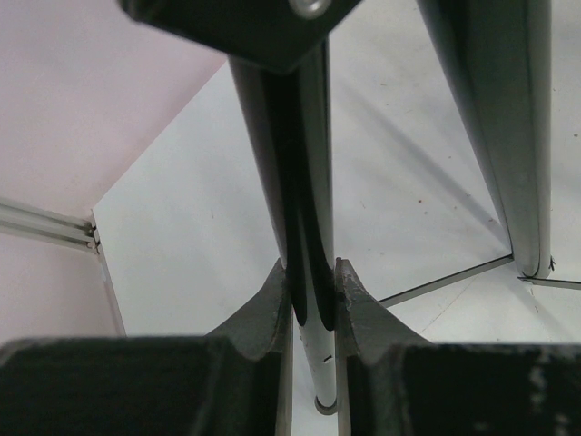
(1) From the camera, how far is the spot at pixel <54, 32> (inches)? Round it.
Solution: around 16 in
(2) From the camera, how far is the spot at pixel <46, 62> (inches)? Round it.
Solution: around 17 in
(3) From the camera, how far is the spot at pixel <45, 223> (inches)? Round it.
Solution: around 22 in
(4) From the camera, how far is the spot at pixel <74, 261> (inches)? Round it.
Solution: around 22 in
